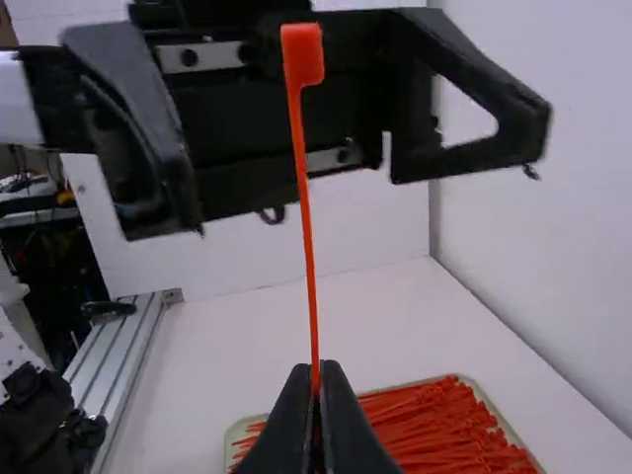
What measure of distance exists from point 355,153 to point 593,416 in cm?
56.1

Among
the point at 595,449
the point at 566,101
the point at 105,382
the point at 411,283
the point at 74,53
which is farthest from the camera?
the point at 411,283

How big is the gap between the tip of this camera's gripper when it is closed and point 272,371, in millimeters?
595

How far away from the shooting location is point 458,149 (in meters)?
0.13

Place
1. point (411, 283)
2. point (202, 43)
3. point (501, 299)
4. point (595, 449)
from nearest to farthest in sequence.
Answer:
point (202, 43) < point (595, 449) < point (501, 299) < point (411, 283)

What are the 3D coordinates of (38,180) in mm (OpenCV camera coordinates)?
(-1241, -273, 1704)

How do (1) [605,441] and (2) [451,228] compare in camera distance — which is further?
(2) [451,228]

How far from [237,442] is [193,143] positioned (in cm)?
50.1

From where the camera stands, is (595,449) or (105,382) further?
(105,382)

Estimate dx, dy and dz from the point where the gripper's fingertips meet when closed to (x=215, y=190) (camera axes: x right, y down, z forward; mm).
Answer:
(-39, -54, 50)

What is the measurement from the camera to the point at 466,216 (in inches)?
32.57

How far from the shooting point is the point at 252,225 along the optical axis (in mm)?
875

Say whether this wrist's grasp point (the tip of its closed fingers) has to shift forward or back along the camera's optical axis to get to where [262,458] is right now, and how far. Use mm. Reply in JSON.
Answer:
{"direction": "back", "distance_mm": 40}

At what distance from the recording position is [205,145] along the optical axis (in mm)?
148

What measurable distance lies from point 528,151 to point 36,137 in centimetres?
25.6

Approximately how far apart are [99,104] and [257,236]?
77.8cm

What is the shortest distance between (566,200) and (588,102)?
0.449 feet

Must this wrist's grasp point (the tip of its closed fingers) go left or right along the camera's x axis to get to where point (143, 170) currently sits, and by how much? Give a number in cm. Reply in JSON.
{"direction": "left", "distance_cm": 5.6}

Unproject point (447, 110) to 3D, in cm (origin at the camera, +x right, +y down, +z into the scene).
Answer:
(28.2, -28.4, 83.2)

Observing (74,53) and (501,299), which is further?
(501,299)

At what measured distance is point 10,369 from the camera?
1.211 feet

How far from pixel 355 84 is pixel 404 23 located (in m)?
0.03

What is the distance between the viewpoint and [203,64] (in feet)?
0.46

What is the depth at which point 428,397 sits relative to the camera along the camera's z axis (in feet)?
1.81

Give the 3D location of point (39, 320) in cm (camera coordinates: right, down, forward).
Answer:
(-120.4, 34.1, 165.8)

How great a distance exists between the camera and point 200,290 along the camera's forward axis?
908mm

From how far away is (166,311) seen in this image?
0.87m
